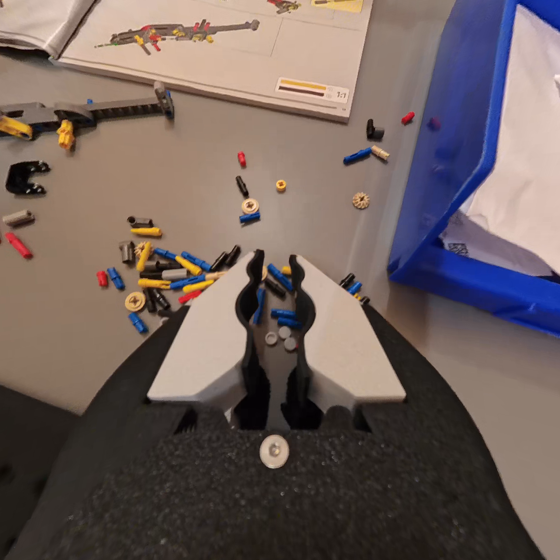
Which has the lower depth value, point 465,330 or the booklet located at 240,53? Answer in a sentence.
In this photo, of point 465,330 and the booklet located at 240,53, the one closer to the camera is point 465,330.
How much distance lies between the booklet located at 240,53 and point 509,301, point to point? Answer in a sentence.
From the booklet located at 240,53 to point 509,301 it is 28.7 centimeters.
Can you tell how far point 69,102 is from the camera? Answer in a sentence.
The depth of point 69,102 is 21.3 centimeters.
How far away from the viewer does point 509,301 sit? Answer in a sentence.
Point 509,301 appears at a camera distance of 12.4 centimeters.
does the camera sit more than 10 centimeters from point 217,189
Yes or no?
Yes
